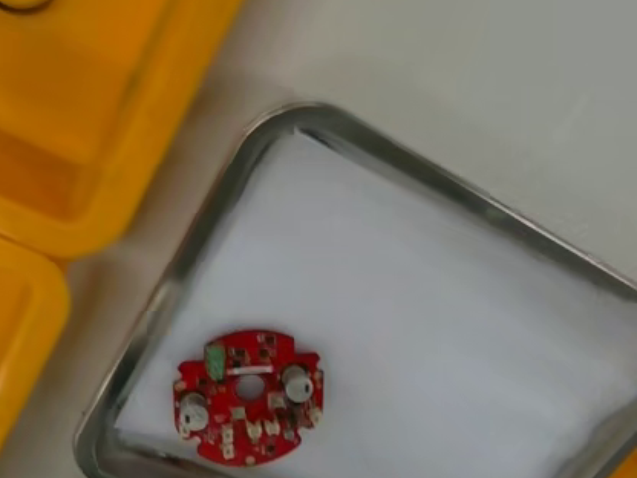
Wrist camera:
Operator: Please tell me the depth of the red circuit board as seen from the camera. Answer in cm. Digits only.
Robot: 36.7
Operator: Would you mind estimating how wide the red circuit board is? Answer in cm. Digits only.
Robot: 9.2
Operator: Work out how far the metal tray is from the camera's viewpoint. Answer in cm. Digits only.
Robot: 35.0
